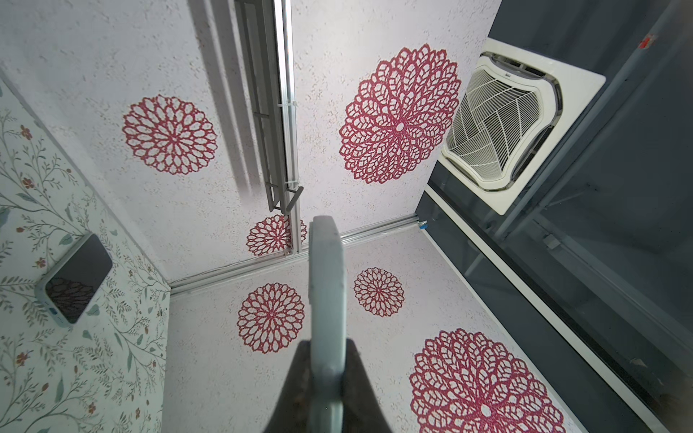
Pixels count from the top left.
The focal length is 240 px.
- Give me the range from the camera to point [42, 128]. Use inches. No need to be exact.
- It's 15 inches away.
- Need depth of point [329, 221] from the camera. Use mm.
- About 86 millimetres.
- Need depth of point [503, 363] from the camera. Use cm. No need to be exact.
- The depth is 70 centimetres.
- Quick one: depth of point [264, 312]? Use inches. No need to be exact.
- Estimated at 31 inches.
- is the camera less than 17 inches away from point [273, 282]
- no
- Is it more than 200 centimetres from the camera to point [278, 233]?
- no
